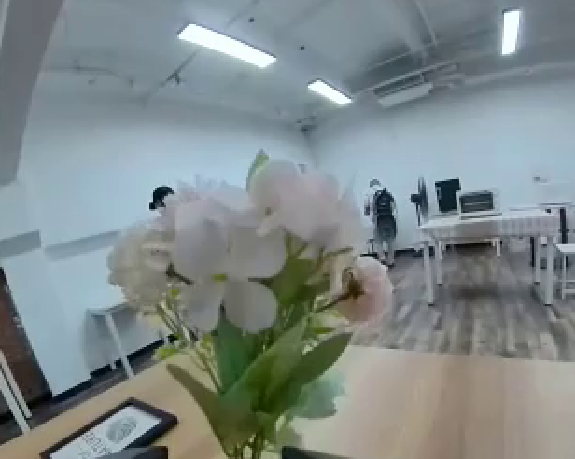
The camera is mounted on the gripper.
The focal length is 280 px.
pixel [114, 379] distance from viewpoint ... 208.7 cm
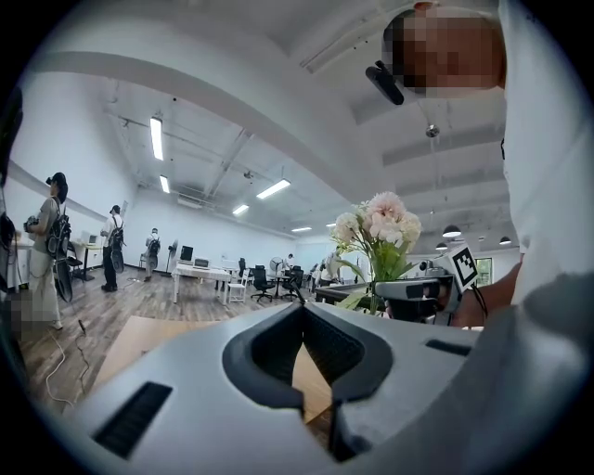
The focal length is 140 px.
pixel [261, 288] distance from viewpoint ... 380.2 cm
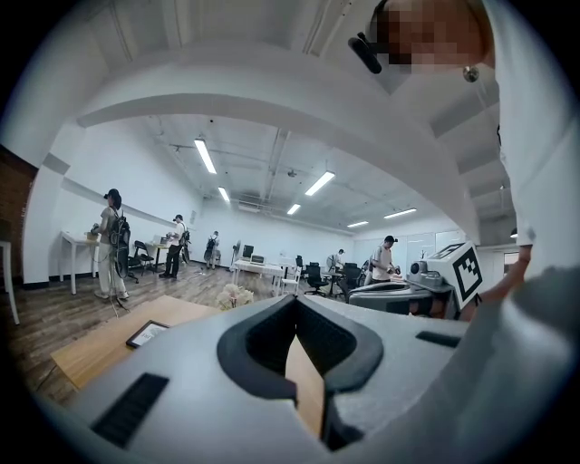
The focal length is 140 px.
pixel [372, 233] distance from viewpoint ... 565.7 cm
